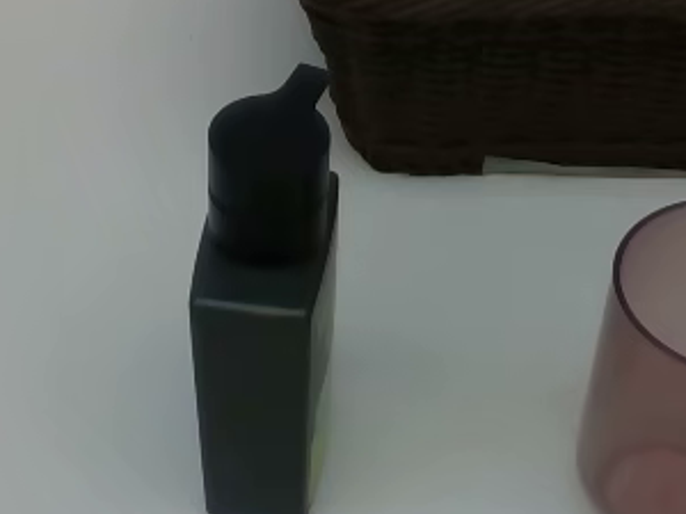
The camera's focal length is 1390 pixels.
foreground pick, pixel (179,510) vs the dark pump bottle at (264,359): the dark pump bottle at (264,359)
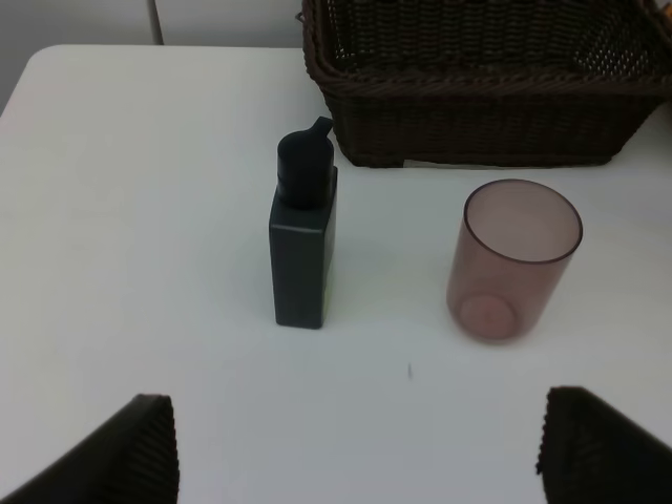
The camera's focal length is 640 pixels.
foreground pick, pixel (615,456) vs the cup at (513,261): pixel (615,456)
